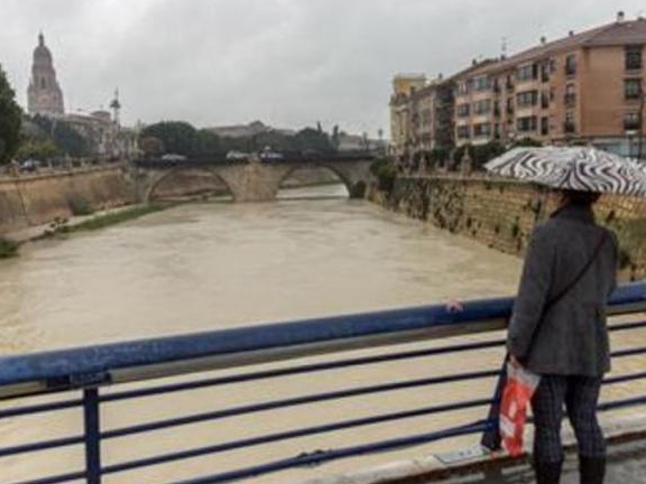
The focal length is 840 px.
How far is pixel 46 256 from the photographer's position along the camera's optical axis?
1422 inches

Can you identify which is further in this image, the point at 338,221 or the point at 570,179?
the point at 338,221

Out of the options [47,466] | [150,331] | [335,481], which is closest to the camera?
[335,481]

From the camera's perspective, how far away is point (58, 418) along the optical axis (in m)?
12.5

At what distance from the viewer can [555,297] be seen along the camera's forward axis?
2.98m

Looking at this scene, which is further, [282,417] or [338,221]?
[338,221]

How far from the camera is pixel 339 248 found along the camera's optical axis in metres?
37.1

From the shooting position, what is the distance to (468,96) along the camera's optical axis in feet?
233

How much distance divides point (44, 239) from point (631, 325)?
138 feet

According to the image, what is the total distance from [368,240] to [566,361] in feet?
123

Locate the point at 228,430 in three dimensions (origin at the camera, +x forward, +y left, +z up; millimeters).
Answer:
(11466, 1290, -2574)

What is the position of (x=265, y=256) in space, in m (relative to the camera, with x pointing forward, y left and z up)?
(34.53, 2.37, -0.58)

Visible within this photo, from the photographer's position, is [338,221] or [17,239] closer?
[17,239]

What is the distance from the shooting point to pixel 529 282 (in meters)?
2.94

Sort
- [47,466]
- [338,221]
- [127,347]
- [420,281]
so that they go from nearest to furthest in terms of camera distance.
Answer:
[127,347], [47,466], [420,281], [338,221]

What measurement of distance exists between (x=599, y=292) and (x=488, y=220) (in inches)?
1420

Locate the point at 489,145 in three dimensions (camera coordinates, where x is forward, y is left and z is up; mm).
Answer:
(47520, -9457, 5507)

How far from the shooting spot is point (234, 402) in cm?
1262

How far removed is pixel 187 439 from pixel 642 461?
8.07 m

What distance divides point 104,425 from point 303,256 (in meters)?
23.1

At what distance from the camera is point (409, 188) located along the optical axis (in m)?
57.5

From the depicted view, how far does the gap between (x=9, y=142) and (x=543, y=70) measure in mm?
32156

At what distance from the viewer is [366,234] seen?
43.6 metres
